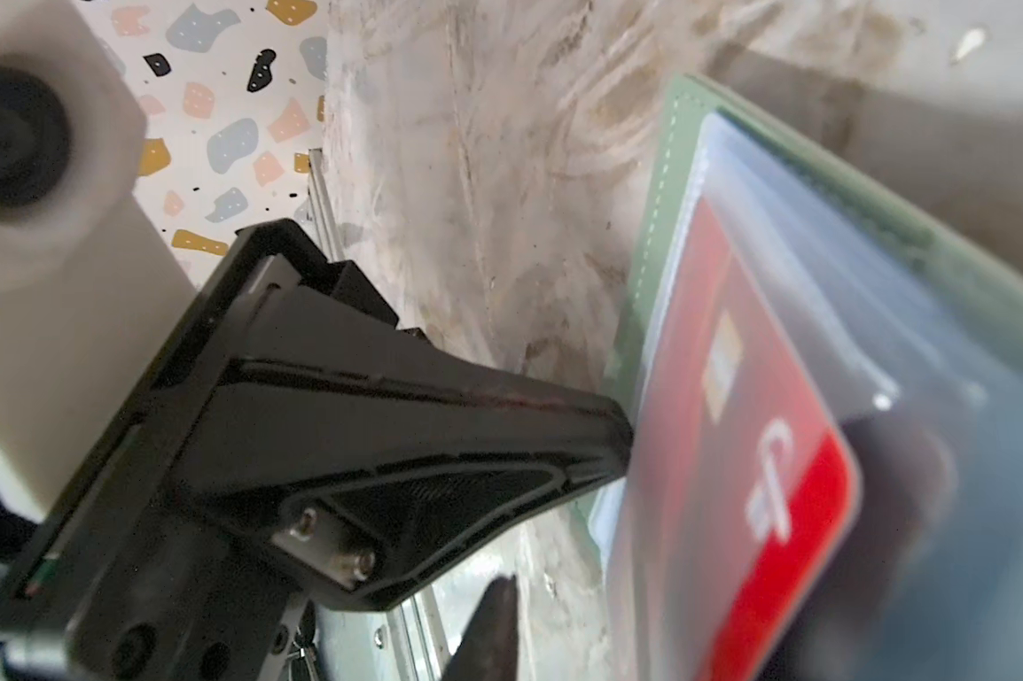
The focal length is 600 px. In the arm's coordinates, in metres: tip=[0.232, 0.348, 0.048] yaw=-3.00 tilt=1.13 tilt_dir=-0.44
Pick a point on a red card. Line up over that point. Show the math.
Red card: at (691, 595)
Where the gripper would land: (719, 564)
Gap right in the picture ~ 0.020 m, ignoring height (the point only appears left of the landing spot because of the viewpoint)
Gap up in the picture ~ 0.007 m, ignoring height (the point only appears below the landing spot because of the viewpoint)
Picture right, in the arm's axes = (cos(yaw), sin(yaw)) = (cos(-3.00), sin(-3.00)) = (-0.990, -0.141)
Picture up, in the arm's axes = (-sin(yaw), cos(yaw)) = (0.141, -0.990)
Move = gap right * picture right + gap up * picture up = 0.020 * (-0.990, -0.141) + 0.007 * (0.141, -0.990) = (-0.019, -0.010) m
Goal = tip + move = (0.232, 0.348) + (-0.019, -0.010) = (0.213, 0.338) m
Length of the move = sqrt((-0.019)**2 + (-0.010)**2) = 0.021 m
Lined up already (within 0.02 m)? 0.021 >= 0.02, so no
